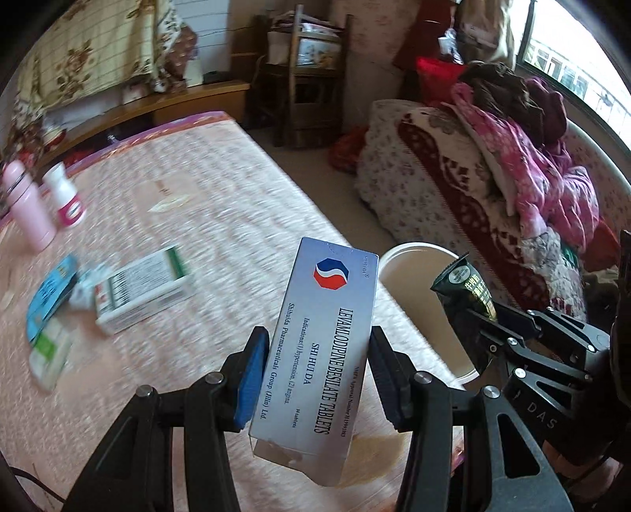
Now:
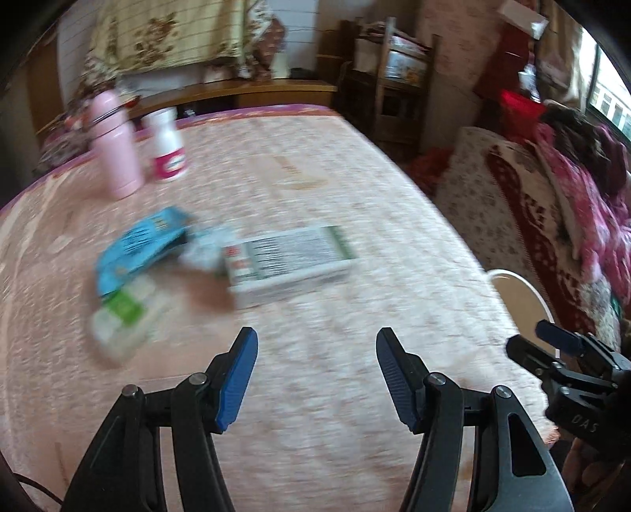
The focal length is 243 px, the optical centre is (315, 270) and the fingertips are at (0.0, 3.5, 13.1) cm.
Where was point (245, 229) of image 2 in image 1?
[119, 262]
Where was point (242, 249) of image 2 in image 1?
[104, 285]
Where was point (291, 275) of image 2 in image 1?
[133, 302]
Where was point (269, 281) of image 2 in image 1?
[117, 311]
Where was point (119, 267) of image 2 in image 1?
[37, 316]
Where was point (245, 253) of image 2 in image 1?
[105, 288]
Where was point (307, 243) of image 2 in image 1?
[150, 270]
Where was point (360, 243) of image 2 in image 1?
[211, 254]
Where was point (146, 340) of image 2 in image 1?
[62, 370]
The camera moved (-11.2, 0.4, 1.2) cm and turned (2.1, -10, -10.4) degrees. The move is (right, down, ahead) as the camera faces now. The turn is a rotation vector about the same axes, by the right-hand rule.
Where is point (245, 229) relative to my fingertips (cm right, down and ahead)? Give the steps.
Match in image 1: (119, 262)
Lens distortion: too large to triangulate
Depth by eye ≈ 24.7 cm
Right of the camera ≈ -7.4 cm
Down from the camera ≈ -4.4 cm
Offset = (right, down, depth) − fingertips = (-7.4, -4.4, 24.7) − (0.0, 3.5, 13.1) = (-7.4, -7.9, 11.6) cm
Between the fingers? no
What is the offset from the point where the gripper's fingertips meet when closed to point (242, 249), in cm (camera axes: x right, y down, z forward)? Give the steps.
Match in image 1: (104, 285)
Lens distortion: too large to triangulate
Depth by eye ≈ 18.1 cm
Right of the camera ≈ -5.6 cm
Down from the camera ≈ -1.7 cm
Offset = (right, down, depth) − fingertips = (-5.6, -1.7, 18.1) − (0.0, 3.5, 13.1) = (-5.6, -5.2, 5.0) cm
Between the fingers? no
